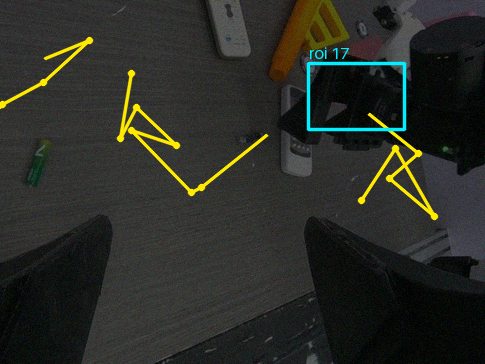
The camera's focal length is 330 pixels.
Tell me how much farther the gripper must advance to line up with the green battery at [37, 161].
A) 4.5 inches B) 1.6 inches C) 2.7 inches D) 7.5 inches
A) 4.5 inches
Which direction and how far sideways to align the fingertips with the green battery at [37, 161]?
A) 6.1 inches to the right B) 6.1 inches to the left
B) 6.1 inches to the left
